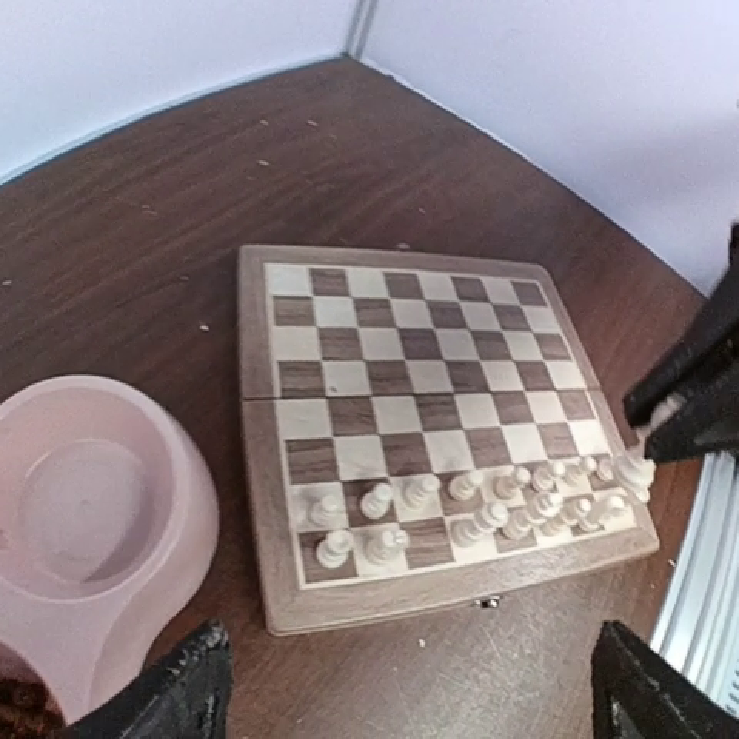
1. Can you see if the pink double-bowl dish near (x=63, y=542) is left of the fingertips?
Yes
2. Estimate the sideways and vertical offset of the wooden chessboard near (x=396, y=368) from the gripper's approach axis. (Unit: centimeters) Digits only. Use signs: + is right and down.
[-1.2, 5.4]
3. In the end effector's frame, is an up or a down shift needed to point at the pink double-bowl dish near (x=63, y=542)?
down
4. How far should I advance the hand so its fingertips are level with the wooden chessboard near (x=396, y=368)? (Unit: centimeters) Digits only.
27.6
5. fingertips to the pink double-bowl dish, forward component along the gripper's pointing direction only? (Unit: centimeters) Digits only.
12.1
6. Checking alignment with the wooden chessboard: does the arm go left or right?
left
